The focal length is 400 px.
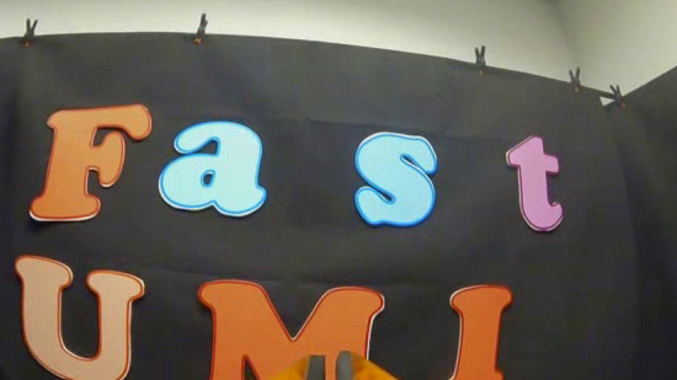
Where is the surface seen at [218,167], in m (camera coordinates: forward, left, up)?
(0.692, 0.220, 0.045)

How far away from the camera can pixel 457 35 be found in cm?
182.9

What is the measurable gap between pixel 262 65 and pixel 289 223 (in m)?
0.386

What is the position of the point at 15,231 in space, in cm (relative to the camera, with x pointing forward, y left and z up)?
(54.7, 60.8, -9.7)

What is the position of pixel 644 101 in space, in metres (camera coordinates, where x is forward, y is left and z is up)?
(0.785, -0.825, 0.259)

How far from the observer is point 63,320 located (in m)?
0.523

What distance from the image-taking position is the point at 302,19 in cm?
165.1

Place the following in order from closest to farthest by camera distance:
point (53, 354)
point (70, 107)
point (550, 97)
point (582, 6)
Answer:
point (53, 354), point (70, 107), point (550, 97), point (582, 6)

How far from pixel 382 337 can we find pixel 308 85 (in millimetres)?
576

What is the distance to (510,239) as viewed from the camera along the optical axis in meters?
0.738

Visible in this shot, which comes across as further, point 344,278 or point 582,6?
point 582,6

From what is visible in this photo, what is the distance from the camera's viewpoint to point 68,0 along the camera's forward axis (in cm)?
140.2

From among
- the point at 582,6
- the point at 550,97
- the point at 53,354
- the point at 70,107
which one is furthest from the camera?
the point at 582,6

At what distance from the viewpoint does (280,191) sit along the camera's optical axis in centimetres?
70.2

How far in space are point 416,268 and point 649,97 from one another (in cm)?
81.8

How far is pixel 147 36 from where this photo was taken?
763 mm

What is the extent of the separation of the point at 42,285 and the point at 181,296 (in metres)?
0.270

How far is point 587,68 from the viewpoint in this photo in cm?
188.6

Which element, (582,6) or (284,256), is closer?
(284,256)

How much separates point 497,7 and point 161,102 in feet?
7.033

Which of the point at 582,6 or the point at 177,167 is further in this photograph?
the point at 582,6

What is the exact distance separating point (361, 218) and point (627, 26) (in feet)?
6.773

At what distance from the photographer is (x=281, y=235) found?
67.5cm
